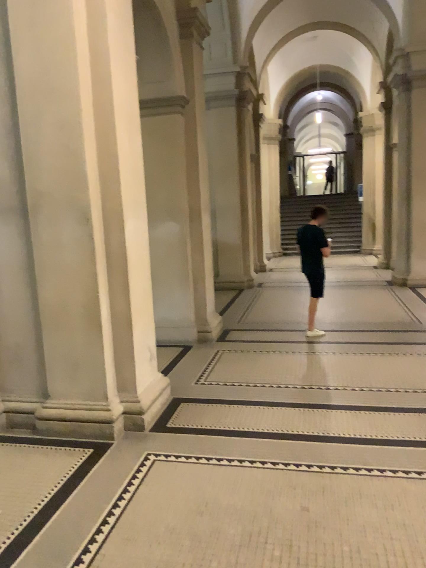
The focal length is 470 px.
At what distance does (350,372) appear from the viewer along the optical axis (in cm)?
492

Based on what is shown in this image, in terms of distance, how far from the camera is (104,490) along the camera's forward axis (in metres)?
3.12

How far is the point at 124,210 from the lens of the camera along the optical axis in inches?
149

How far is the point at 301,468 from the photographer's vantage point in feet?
10.8

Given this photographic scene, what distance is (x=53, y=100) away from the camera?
11.7 feet

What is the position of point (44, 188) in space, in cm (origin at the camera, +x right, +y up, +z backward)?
(-131, 73, -367)

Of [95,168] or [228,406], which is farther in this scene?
[228,406]

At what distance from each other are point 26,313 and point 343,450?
278cm

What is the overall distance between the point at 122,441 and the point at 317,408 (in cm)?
170

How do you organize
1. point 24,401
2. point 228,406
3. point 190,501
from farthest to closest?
point 228,406 → point 24,401 → point 190,501

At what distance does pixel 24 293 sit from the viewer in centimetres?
401

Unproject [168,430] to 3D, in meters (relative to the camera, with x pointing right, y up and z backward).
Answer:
(-0.38, -1.23, -3.94)

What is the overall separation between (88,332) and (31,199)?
3.73ft

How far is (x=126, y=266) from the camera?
12.6 feet

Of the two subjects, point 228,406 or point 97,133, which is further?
point 228,406

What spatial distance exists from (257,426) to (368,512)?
1300 millimetres

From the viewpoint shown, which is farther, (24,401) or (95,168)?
(24,401)

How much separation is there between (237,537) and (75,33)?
139 inches

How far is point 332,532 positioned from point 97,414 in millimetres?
2058

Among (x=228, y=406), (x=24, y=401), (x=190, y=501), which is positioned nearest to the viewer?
(x=190, y=501)

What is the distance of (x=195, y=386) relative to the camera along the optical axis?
4871 millimetres

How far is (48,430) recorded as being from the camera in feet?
12.9

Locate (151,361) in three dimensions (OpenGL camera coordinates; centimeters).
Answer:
(-57, -72, -428)
